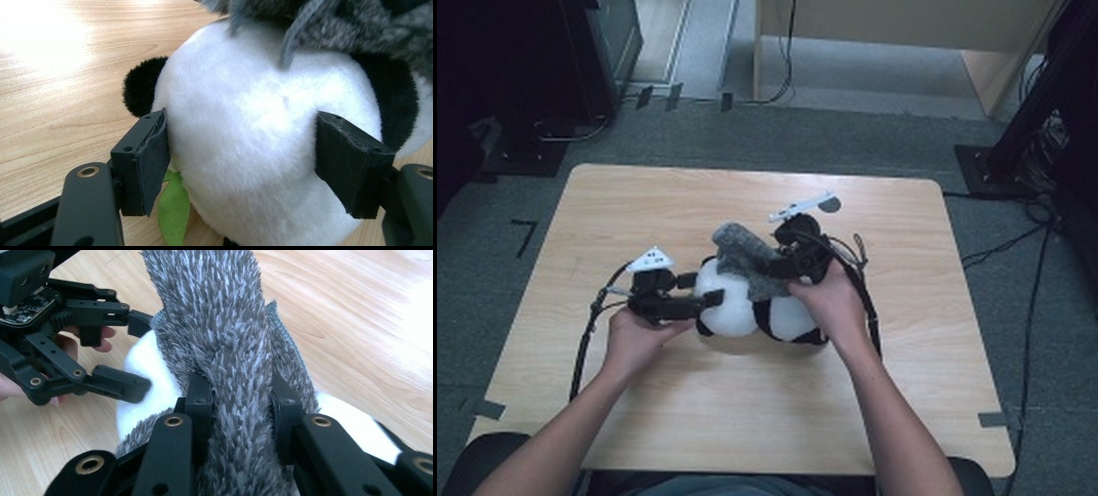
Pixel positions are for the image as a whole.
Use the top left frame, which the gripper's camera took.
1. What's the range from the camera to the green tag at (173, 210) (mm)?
Approximately 138 mm.
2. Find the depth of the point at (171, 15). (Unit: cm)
Approximately 29.1 cm.
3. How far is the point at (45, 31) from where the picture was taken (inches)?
Approximately 7.7 in.
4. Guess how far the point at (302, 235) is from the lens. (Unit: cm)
Approximately 10.9 cm.
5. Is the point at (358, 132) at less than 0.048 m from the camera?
Nope.
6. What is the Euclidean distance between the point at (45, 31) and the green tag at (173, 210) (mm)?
Approximately 193 mm.
